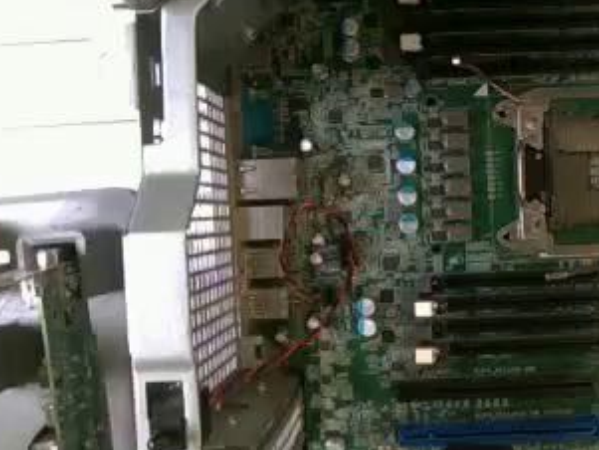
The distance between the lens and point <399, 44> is 35.2 cm.
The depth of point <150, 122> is 23.1 cm.
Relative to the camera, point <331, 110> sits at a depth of 36.2 cm.
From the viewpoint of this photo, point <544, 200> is 34.5 cm away.
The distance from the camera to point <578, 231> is 34.4 cm.
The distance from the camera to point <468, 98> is 35.3 cm.
